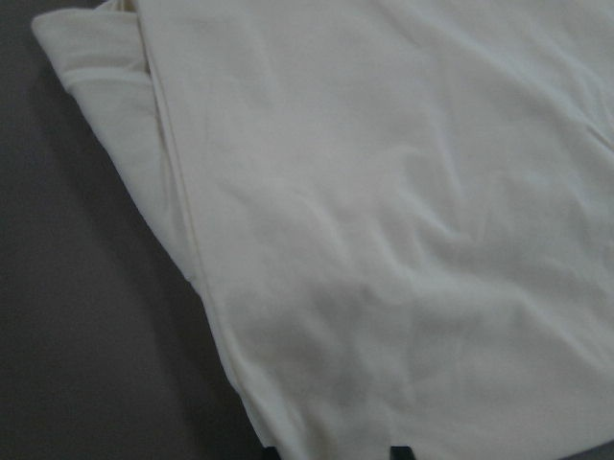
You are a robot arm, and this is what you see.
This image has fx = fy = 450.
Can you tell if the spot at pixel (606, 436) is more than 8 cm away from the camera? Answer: yes
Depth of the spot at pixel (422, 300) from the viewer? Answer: About 16.0 cm from the camera.
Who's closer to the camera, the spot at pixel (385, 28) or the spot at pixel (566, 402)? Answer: I'd say the spot at pixel (566, 402).
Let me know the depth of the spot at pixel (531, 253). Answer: It's roughly 18.3 cm from the lens.
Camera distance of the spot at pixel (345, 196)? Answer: 16.7 cm or so.
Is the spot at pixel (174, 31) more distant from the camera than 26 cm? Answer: no
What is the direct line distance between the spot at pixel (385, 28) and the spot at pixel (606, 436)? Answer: Around 19.0 cm, point to point.
